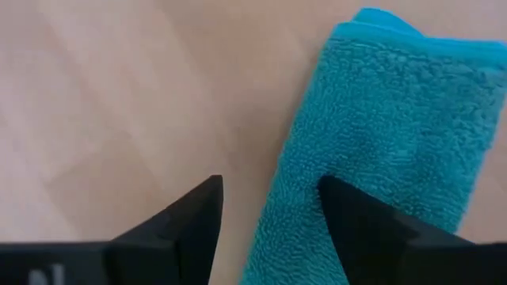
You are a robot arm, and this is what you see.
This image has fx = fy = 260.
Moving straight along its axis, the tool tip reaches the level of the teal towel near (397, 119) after 10 mm.
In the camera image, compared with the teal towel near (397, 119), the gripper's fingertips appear lower.
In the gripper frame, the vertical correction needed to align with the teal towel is 27 mm up.
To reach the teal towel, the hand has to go right.
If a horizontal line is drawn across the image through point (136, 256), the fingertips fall above it.
